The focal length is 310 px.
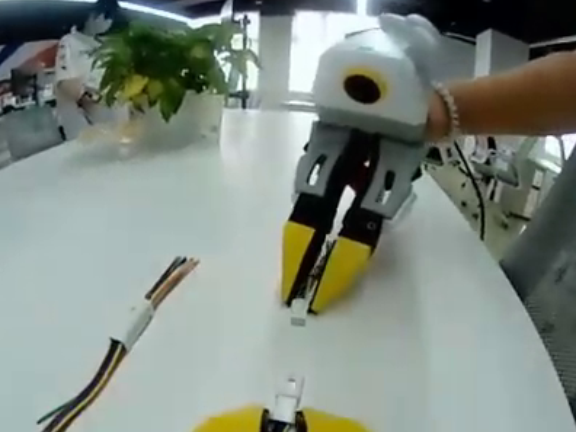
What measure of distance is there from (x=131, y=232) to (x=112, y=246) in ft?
0.095

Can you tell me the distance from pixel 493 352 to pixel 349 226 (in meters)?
0.123

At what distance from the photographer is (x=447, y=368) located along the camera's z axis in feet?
0.447

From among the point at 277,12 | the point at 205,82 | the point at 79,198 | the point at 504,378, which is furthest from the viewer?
the point at 277,12

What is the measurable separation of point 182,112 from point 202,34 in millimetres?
184

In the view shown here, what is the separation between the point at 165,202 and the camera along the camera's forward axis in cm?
33.0

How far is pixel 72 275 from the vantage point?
194mm

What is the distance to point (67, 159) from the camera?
62.6cm

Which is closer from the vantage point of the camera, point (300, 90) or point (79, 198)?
point (79, 198)

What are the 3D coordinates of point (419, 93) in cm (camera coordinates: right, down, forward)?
(7.7, -7.6, 16.2)

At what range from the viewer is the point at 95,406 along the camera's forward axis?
0.331ft

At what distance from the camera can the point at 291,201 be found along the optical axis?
348 millimetres

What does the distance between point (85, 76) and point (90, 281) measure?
1.408m

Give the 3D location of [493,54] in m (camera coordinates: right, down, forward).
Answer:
(2.961, -2.540, 3.310)

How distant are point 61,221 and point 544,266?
49.7 cm

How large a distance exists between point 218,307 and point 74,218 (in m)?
0.240

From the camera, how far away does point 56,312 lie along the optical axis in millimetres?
155

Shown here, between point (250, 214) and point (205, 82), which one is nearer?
point (250, 214)

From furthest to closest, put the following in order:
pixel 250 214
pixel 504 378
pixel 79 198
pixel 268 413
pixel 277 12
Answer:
pixel 277 12, pixel 79 198, pixel 250 214, pixel 504 378, pixel 268 413

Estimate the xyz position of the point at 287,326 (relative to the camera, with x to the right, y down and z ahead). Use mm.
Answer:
(0, 62, 165)

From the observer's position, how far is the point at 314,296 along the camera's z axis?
0.576 feet

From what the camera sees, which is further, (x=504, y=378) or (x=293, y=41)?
(x=293, y=41)

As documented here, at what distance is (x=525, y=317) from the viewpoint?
0.175m
